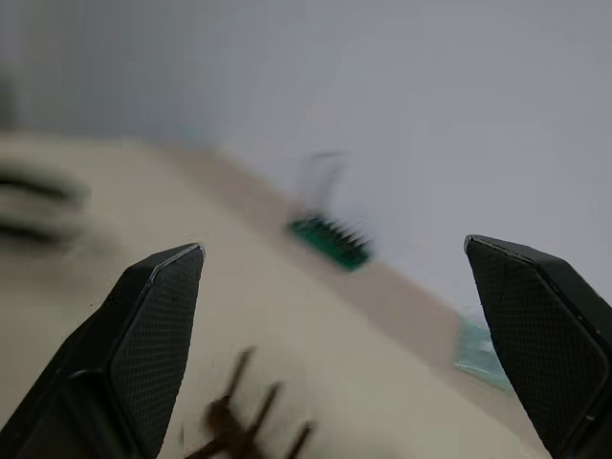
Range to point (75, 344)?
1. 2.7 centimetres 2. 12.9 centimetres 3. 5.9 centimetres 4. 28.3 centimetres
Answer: 3. 5.9 centimetres
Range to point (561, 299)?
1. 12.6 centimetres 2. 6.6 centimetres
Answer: 2. 6.6 centimetres
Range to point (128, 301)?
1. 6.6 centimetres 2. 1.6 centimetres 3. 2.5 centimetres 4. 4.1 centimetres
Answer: 1. 6.6 centimetres
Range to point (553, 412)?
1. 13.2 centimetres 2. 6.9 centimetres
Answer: 2. 6.9 centimetres
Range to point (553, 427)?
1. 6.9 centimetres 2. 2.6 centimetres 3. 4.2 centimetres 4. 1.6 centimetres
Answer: 1. 6.9 centimetres
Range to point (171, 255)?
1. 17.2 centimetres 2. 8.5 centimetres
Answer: 2. 8.5 centimetres
